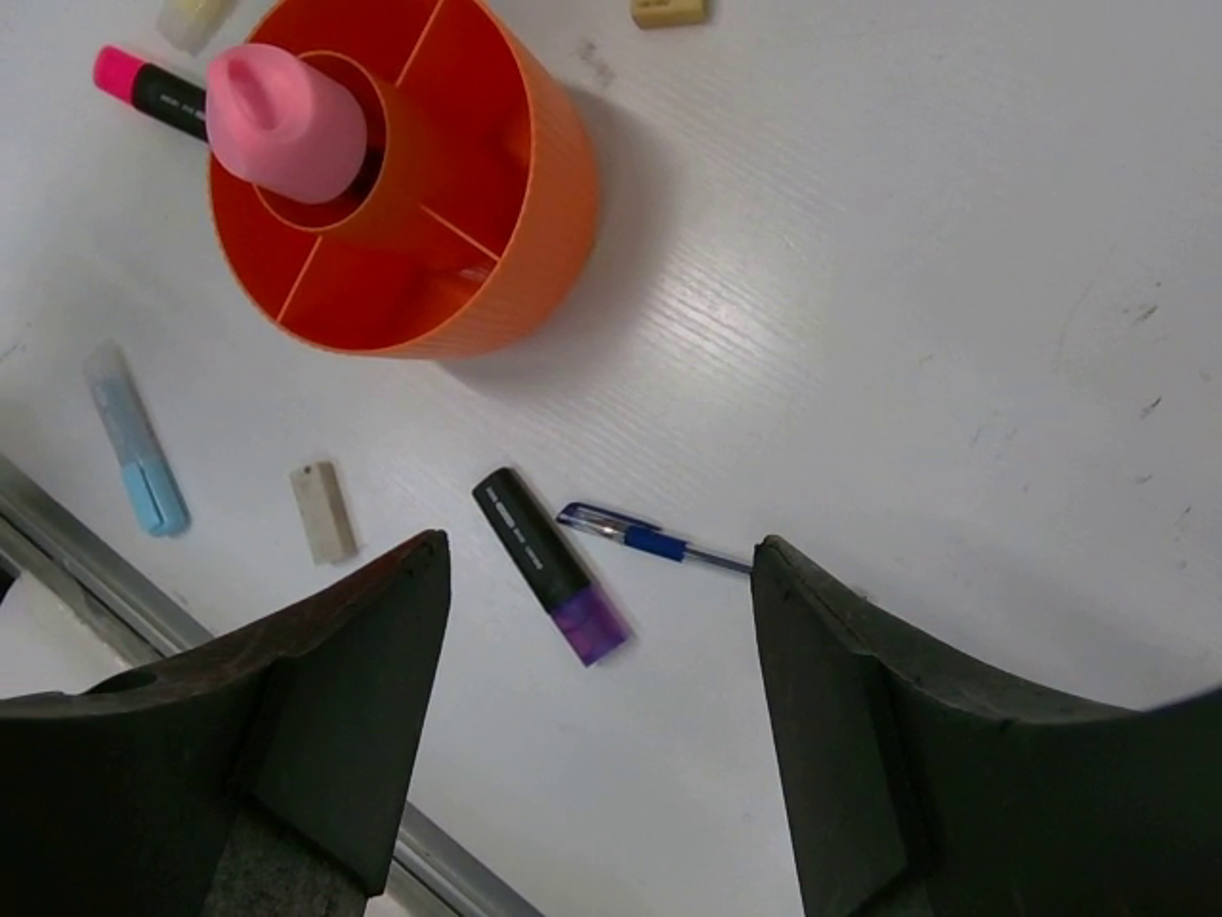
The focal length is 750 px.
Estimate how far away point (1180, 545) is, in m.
0.30
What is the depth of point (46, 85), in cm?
45.5
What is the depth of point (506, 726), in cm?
39.2
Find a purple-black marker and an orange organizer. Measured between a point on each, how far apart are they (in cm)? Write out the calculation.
Purple-black marker: at (558, 577), depth ≈ 36.2 cm
Orange organizer: at (451, 258), depth ≈ 33.4 cm
Difference in the image plane ≈ 15.3 cm
Depth difference = 36.2 - 33.4 = 2.8 cm
Total distance = sqrt(difference in the image plane^2 + depth difference^2) = sqrt(15.3^2 + 2.8^2) = 15.6 cm
